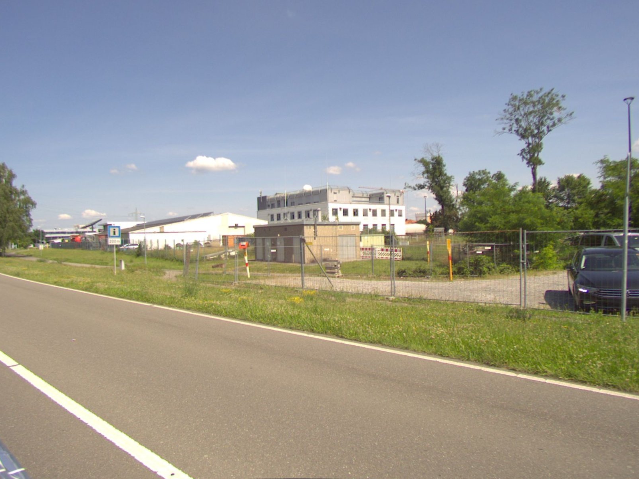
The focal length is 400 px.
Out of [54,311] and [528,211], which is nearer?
[54,311]

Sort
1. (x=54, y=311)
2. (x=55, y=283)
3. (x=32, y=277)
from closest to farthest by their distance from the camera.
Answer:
(x=54, y=311)
(x=55, y=283)
(x=32, y=277)

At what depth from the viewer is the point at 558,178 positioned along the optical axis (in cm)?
6515

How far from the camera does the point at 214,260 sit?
4069 cm

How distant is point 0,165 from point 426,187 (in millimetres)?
75459

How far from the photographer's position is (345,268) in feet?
91.5

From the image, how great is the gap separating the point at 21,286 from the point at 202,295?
9.18m

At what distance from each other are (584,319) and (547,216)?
55.0 feet

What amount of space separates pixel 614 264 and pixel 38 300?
15.9 metres

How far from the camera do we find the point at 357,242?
117ft

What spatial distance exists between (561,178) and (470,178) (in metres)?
14.2

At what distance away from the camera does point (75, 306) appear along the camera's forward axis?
9.79m

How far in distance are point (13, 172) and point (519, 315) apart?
82.7 metres

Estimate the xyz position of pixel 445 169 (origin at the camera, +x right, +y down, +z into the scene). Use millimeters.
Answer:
(23743, -12884, 76766)

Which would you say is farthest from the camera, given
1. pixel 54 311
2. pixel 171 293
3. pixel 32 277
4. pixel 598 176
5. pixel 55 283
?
pixel 598 176

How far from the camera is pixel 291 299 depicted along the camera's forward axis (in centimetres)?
1068

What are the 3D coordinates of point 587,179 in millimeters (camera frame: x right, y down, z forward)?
(41934, -9188, 64553)

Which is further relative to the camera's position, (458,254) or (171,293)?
(458,254)

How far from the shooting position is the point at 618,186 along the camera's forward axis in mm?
22706

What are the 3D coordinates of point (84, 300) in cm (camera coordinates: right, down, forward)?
(-653, 166, 1075)

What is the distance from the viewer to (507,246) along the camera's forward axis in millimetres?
24735

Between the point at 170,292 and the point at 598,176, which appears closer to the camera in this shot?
the point at 170,292

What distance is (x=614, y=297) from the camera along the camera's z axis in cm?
907
